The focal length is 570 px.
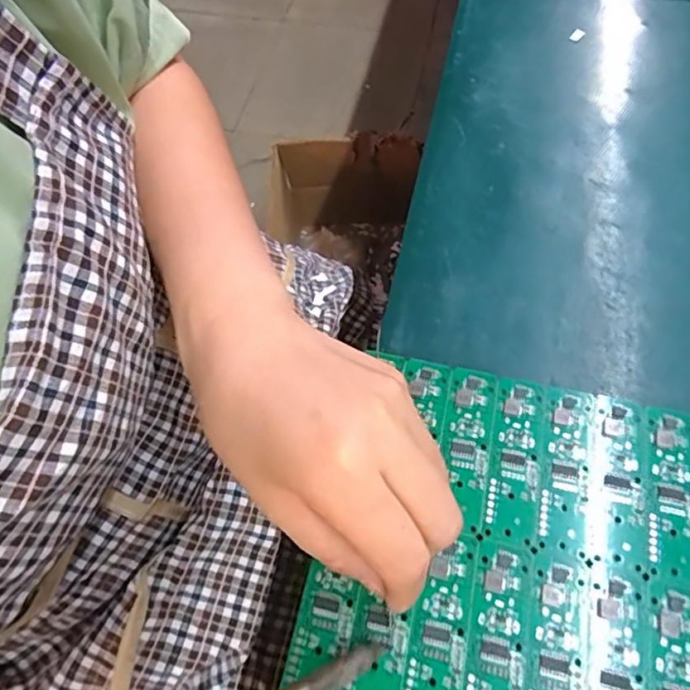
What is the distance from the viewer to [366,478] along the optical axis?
7.37 inches

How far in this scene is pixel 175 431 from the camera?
328mm

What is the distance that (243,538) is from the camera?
33.6cm

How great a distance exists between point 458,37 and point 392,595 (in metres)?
0.34

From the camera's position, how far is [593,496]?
0.797 feet

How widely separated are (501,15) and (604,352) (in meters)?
0.26

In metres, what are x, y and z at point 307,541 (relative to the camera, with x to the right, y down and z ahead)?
(-0.013, 0.069, 0.221)

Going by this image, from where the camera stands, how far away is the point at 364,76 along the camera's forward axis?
128.8 centimetres

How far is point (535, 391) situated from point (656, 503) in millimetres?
64

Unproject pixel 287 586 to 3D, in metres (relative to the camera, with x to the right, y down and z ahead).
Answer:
(-0.033, 0.142, 0.373)

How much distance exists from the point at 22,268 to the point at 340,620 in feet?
0.56

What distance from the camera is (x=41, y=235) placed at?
181mm

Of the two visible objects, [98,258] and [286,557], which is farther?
[286,557]

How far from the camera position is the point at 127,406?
231 millimetres

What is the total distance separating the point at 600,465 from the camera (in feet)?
0.81

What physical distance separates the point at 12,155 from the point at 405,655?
221mm

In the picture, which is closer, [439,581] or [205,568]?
[439,581]

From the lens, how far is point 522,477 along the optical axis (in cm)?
24.9

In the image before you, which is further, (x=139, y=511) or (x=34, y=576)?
(x=139, y=511)

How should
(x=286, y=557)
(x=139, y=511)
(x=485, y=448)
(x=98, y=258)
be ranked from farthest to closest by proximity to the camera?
(x=286, y=557) > (x=139, y=511) > (x=485, y=448) > (x=98, y=258)

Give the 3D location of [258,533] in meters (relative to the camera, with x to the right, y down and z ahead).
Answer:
(-0.047, 0.101, 0.338)

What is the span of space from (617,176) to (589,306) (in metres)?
0.09

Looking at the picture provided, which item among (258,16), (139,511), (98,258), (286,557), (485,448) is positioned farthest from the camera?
(258,16)
